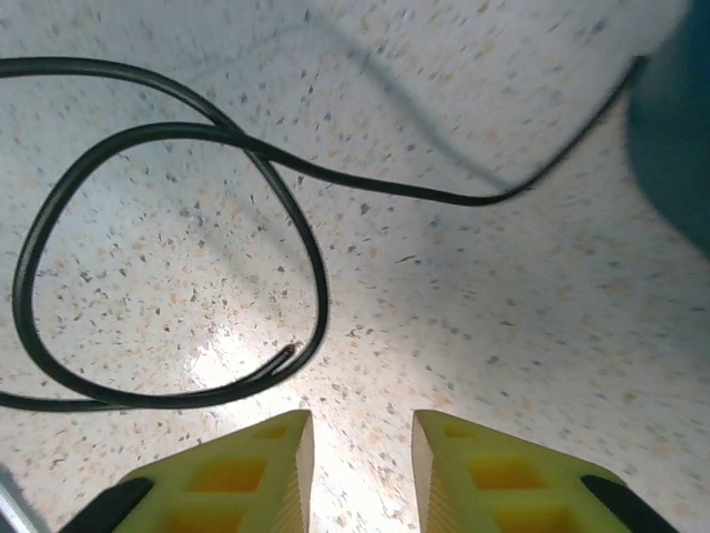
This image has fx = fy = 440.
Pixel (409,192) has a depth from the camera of 0.16 m.
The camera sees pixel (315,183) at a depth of 0.17 m.
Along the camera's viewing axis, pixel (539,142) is 0.16 m out.
